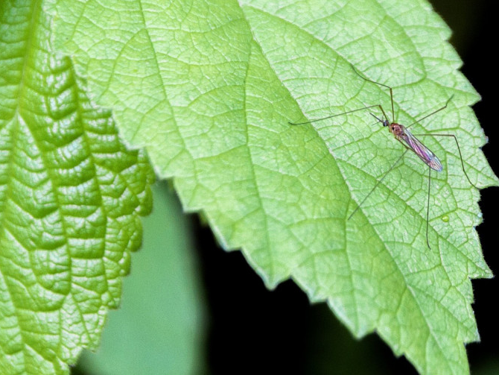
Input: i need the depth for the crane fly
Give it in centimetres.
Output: Approx. 17.4 centimeters
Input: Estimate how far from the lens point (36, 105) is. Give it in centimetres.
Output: Approx. 16.1 centimeters
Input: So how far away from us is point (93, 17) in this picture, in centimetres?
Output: Approx. 15.5 centimeters
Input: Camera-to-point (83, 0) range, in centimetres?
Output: Approx. 15.6 centimeters
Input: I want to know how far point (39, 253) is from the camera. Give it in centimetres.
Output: Approx. 16.1 centimeters
